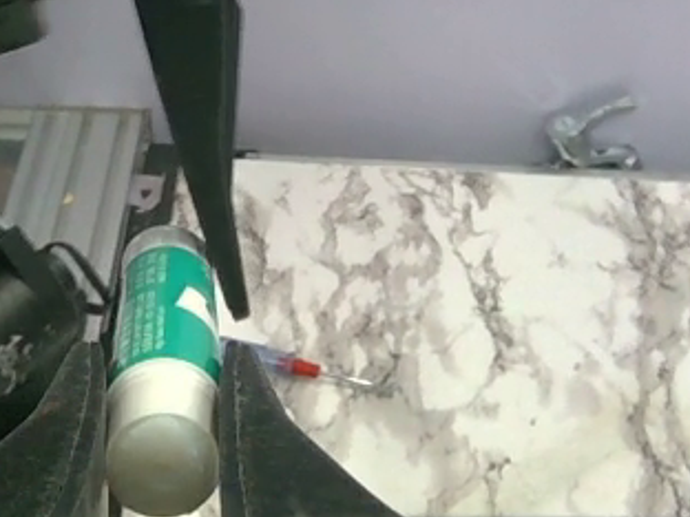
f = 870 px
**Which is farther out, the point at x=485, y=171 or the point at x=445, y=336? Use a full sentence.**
Between the point at x=485, y=171 and the point at x=445, y=336, the object deeper in the scene is the point at x=485, y=171.

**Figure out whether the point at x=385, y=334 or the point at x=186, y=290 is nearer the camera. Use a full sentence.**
Of the point at x=186, y=290 and the point at x=385, y=334, nearest the camera position is the point at x=186, y=290.

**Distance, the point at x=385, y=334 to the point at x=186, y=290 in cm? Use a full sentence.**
The distance separating the point at x=385, y=334 and the point at x=186, y=290 is roughly 42.8 centimeters.

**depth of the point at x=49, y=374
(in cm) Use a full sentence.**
The point at x=49, y=374 appears at a camera distance of 44.5 centimeters.

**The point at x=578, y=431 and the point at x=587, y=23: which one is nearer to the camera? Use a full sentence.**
Between the point at x=587, y=23 and the point at x=578, y=431, the nearer to the camera turns out to be the point at x=578, y=431.

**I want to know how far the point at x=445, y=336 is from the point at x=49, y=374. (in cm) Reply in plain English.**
Straight-line distance, the point at x=445, y=336 to the point at x=49, y=374: 25.9 centimeters.

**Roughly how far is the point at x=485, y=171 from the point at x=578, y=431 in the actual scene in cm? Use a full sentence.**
The point at x=578, y=431 lies at a distance from the point at x=485, y=171 of about 22.7 centimeters.

